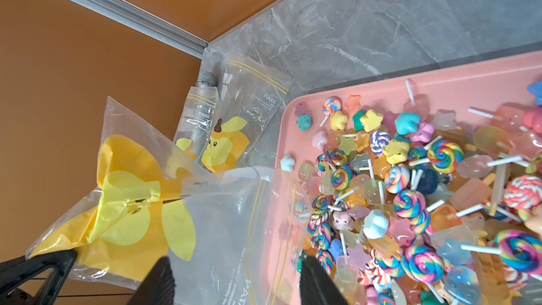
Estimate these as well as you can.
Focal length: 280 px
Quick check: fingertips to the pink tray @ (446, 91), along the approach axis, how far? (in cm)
19.0 centimeters
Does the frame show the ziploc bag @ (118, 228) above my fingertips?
Yes
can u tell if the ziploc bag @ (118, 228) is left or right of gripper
Left
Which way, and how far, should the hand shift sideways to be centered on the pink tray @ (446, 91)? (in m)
0.201 meters right
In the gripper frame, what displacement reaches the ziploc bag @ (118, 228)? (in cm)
8.6 centimeters left, then 7.3 centimeters down, then 8.3 centimeters forward
